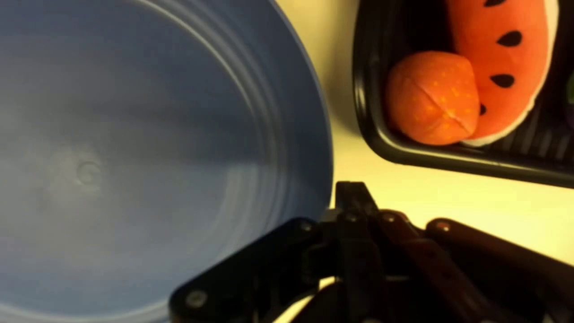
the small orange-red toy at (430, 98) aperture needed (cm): 4.8
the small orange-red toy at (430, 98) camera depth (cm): 16.2
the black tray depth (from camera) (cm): 20.6
